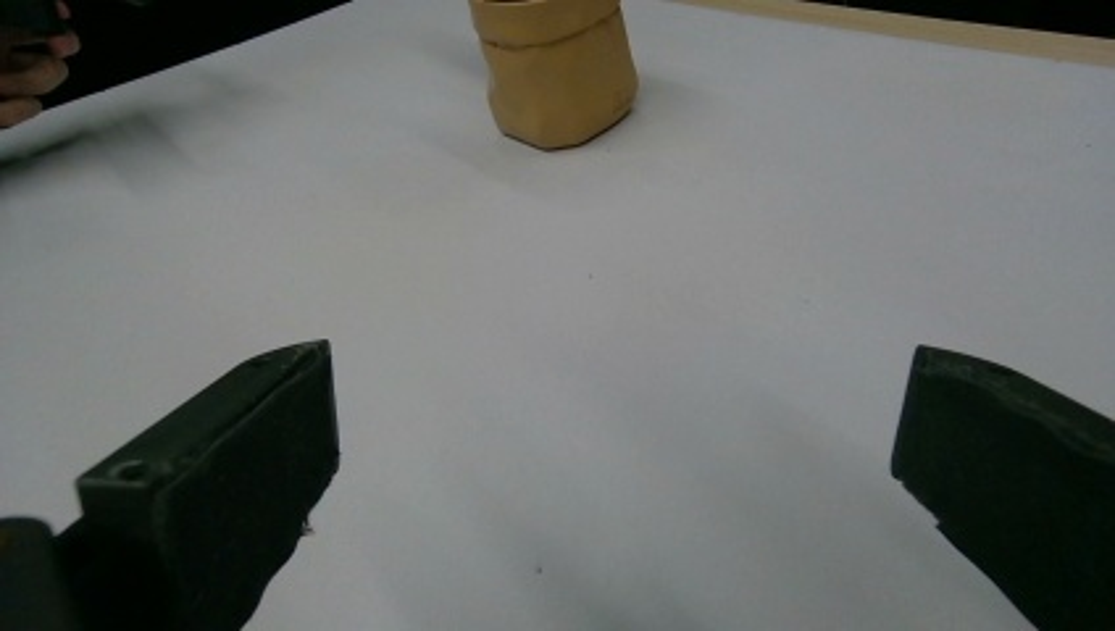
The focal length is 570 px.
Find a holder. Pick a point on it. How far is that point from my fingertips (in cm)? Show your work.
Where the fingertips would meet: at (601, 359), depth ≈ 11.2 cm
Holder: at (553, 69), depth ≈ 28.2 cm
Forward = object depth − fingertip depth = 28.2 − 11.2 = 17.0 cm
Right of the fingertips ≈ -1.0 cm
Down from the fingertips ≈ -13.1 cm
Distance = √(forward² + right² + down²) = √(17.0² + (-1.0)² + (-13.1)²) = 21.5 cm
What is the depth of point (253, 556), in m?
0.069
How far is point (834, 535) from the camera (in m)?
0.150
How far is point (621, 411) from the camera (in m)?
0.188
